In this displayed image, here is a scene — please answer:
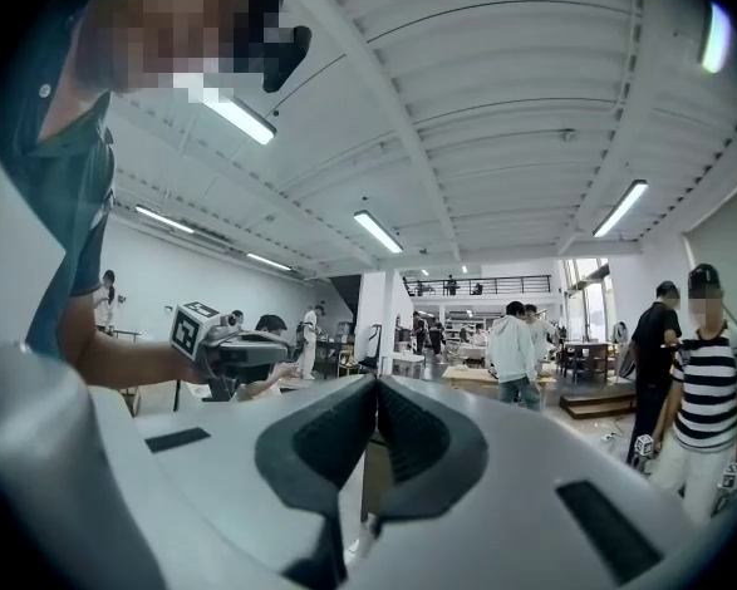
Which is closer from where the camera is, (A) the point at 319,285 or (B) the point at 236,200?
(B) the point at 236,200

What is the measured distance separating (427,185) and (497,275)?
4356 mm

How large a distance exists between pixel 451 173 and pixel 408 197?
64.9 cm

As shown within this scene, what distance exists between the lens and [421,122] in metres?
1.15

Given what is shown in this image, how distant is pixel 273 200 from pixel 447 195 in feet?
7.49

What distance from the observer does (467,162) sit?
1.45 m

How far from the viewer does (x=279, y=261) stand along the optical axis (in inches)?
179.98

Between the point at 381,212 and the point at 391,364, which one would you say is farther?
the point at 391,364

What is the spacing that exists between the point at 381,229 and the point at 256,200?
1956 mm

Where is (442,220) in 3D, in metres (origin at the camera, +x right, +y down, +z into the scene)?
(0.980, -0.992, 2.275)

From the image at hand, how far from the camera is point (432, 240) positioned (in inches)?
128.15

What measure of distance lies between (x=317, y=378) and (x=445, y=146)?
477.0 centimetres

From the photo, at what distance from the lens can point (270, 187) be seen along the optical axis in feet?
7.11

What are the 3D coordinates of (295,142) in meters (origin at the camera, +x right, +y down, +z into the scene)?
(-0.736, -1.470, 1.460)

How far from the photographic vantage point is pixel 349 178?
1957 millimetres

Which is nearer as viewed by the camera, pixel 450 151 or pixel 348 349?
pixel 450 151

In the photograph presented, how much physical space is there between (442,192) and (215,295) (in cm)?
534.6

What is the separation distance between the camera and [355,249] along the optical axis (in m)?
3.85

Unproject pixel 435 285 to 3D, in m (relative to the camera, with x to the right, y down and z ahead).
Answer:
(2.053, -0.282, 5.586)

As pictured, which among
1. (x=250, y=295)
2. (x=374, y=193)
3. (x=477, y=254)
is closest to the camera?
(x=374, y=193)

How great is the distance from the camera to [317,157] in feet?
5.42

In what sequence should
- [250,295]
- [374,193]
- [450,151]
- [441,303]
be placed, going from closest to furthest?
[450,151]
[374,193]
[250,295]
[441,303]

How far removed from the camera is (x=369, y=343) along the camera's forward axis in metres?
4.88
